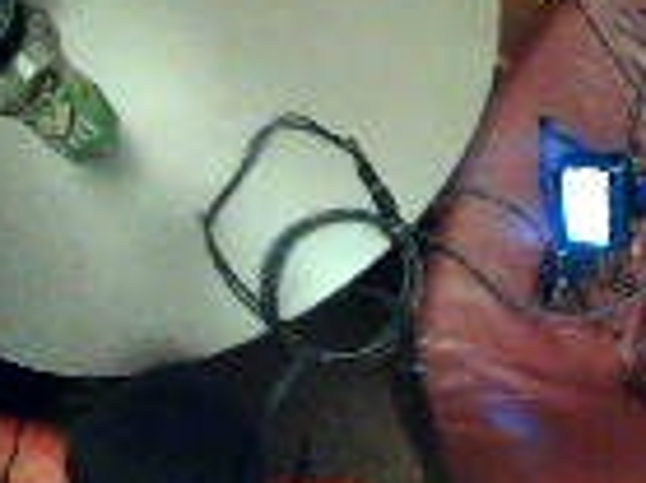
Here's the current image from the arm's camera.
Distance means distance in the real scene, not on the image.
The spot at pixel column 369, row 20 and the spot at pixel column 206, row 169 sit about 23.0 centimetres from each other.
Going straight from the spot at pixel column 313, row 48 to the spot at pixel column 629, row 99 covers 46.5 centimetres.
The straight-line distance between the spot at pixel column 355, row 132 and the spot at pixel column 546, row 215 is 25.9 centimetres.
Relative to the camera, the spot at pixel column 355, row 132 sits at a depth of 35.4 centimetres.
